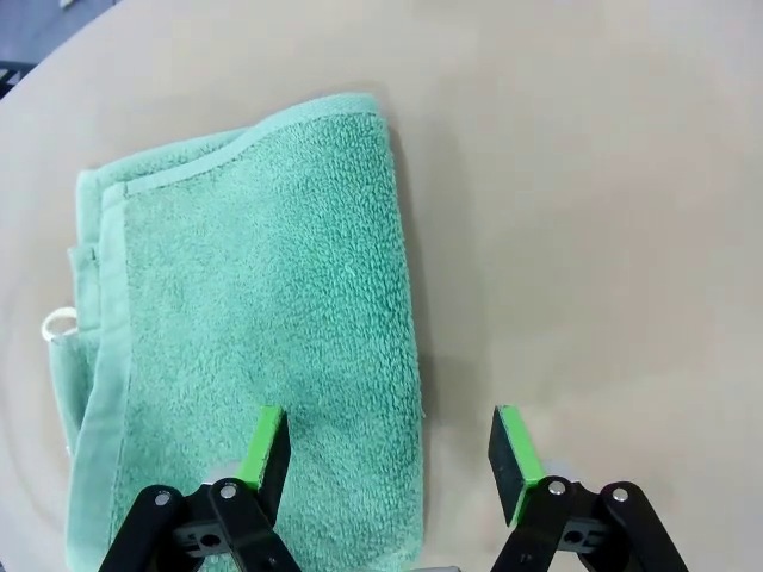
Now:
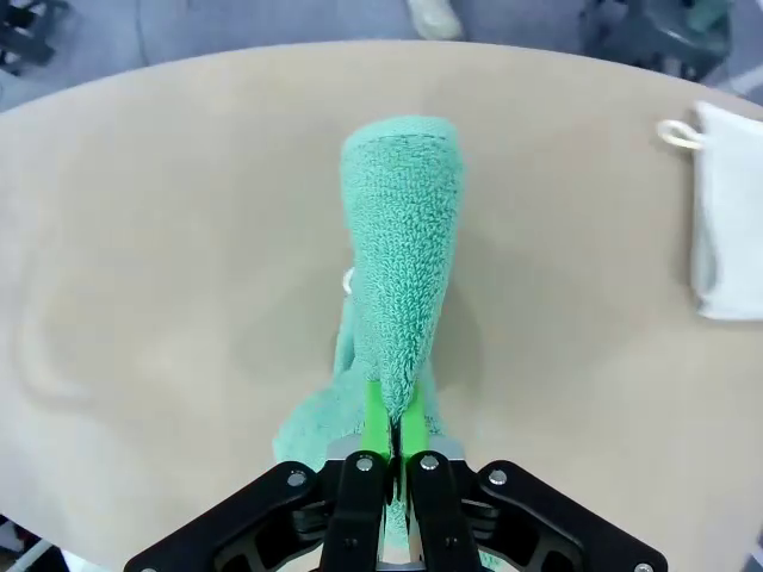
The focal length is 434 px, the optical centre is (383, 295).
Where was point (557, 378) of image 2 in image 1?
out of view
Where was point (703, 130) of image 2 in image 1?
out of view
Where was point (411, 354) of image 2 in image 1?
moved
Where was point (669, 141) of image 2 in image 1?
out of view
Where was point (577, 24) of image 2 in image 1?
out of view
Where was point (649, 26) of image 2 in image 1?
out of view
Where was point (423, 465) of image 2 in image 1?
on the gripper
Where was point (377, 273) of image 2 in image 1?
moved
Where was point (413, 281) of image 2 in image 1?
moved
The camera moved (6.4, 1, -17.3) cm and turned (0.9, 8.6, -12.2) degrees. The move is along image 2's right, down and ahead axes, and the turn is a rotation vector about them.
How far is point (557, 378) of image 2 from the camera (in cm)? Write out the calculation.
In image 1: out of view, so can't triangulate
Estimated depth ≈ 32.6 cm
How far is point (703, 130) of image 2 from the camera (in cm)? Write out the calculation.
In image 1: out of view, so can't triangulate
Estimated depth ≈ 28.0 cm
